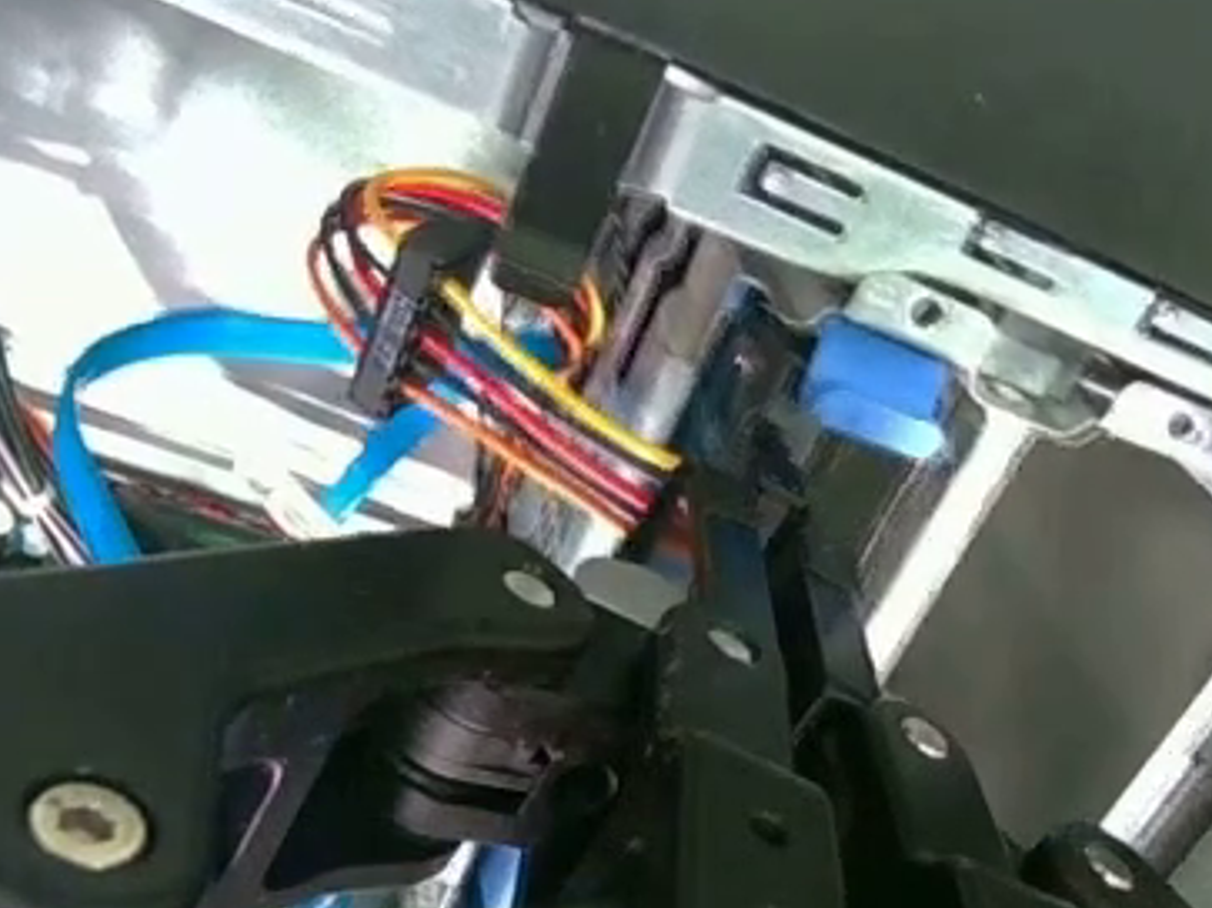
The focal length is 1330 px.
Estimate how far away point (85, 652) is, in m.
0.079
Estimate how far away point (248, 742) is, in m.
0.086
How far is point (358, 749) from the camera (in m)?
0.108
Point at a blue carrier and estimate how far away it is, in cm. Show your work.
Location: (879, 392)
Edge pixels: (806, 365), (945, 411)
Size in pixels = sqrt((945 - 806)**2 + (411 - 365)**2) = 146 px
Real size ~ 1.8 cm
Distance = focal length * real size / size in pixels = 1330 * 1.8 / 146 = 16.4 cm
